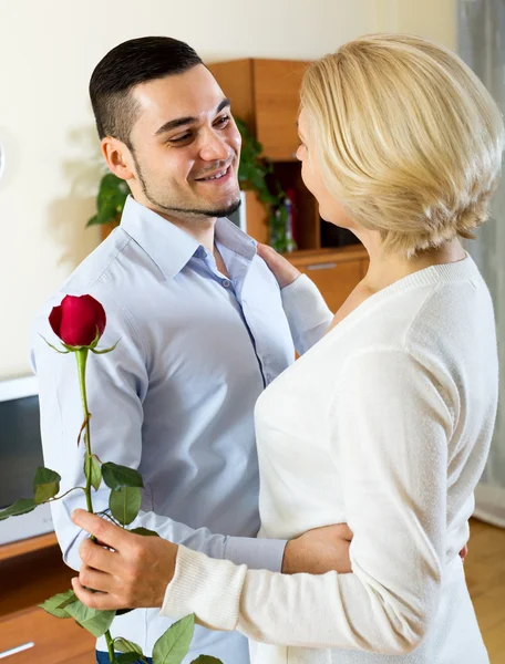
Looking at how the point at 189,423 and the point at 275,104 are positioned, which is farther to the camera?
the point at 275,104

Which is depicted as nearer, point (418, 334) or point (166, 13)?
point (418, 334)

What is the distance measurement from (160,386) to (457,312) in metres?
0.52

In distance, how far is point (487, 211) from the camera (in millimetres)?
1190

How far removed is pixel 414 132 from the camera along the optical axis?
1031 millimetres

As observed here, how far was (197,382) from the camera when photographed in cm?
142

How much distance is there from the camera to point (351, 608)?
3.35ft

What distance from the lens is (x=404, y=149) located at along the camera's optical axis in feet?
3.40

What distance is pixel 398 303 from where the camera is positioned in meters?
1.07

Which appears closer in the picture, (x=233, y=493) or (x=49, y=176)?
(x=233, y=493)

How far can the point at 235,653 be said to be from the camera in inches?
58.2

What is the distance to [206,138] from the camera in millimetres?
1516

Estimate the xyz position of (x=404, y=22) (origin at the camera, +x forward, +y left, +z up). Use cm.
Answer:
(452, -78, 158)

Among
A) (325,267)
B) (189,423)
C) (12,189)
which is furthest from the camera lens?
(325,267)

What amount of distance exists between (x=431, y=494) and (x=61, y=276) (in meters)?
2.67

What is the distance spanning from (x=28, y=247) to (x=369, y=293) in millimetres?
2403

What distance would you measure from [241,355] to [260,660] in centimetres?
48

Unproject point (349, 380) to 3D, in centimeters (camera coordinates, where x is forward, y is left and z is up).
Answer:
(101, -11, -6)

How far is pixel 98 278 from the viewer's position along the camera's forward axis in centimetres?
139

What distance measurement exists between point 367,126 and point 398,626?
583 mm

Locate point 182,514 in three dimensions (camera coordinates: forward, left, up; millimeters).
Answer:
(1438, 114, -296)

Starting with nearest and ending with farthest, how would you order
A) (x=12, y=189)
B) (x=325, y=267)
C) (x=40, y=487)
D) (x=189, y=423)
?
(x=40, y=487) → (x=189, y=423) → (x=12, y=189) → (x=325, y=267)

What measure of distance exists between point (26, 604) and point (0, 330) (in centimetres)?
101
